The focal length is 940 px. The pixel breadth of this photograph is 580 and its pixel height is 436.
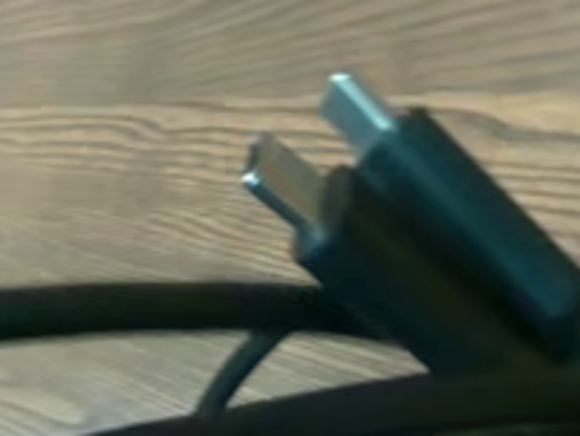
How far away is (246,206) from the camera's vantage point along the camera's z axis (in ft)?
1.320

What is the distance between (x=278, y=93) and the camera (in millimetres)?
392

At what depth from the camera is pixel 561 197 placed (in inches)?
11.34

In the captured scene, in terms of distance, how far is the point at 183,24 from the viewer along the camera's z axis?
17.54 inches

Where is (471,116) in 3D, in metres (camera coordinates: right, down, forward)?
(0.062, -0.034, 0.316)

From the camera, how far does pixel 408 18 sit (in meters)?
0.341

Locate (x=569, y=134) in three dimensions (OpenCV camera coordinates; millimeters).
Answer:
(86, -26, 288)

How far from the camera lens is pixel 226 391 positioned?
396 mm

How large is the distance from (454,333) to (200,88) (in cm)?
34.6

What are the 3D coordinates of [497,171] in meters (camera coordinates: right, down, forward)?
(0.068, -0.015, 0.306)

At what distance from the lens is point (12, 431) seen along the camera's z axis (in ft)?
1.826

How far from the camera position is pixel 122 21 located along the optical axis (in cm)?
48.6

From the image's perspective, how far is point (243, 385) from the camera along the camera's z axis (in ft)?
1.298
